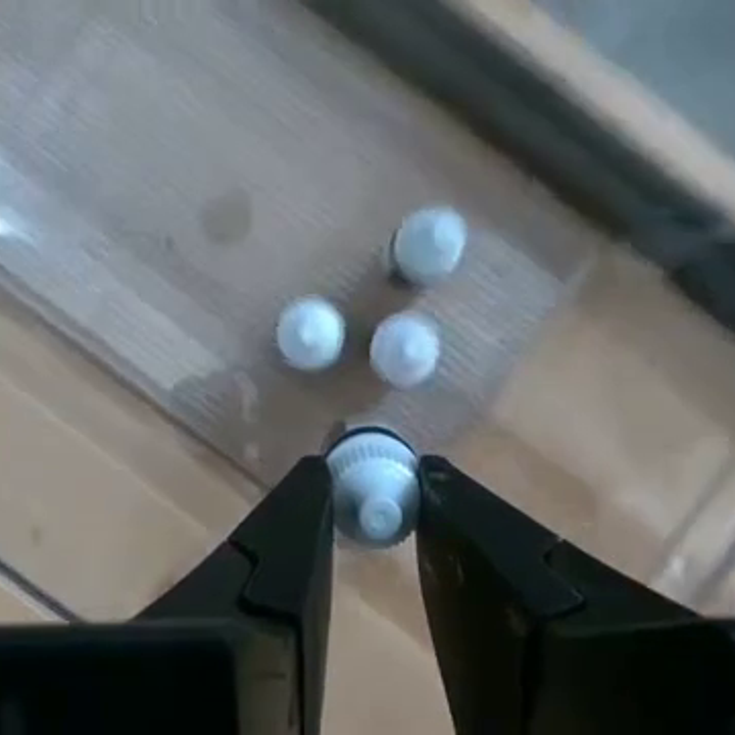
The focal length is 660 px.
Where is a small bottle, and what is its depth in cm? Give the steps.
Position in the image: (311, 323)
Edges: (310, 297), (310, 370)
Size in pixels = 370 − 297 = 73 px
True size ≈ 2.3 cm
Depth = focal length × true size ÷ size in pixels = 660 × 2.3 ÷ 73 = 20.8 cm
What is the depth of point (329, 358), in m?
0.20
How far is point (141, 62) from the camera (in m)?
0.21
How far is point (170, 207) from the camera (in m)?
0.21
